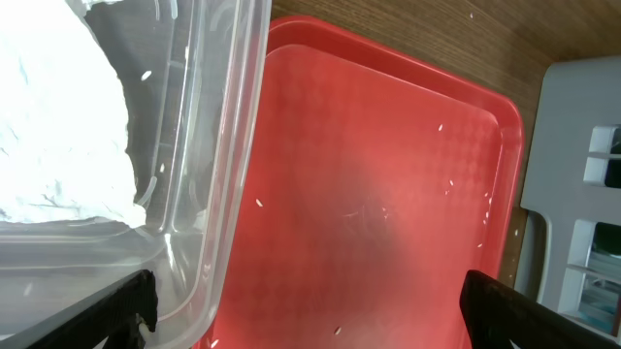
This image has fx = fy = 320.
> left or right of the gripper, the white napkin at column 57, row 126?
Left
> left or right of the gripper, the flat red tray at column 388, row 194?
Right
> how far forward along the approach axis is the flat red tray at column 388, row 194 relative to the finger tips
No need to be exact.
16 centimetres
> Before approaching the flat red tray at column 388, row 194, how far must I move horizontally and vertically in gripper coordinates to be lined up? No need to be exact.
7 centimetres to the right, 6 centimetres down
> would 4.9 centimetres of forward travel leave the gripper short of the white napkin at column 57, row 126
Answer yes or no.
Yes
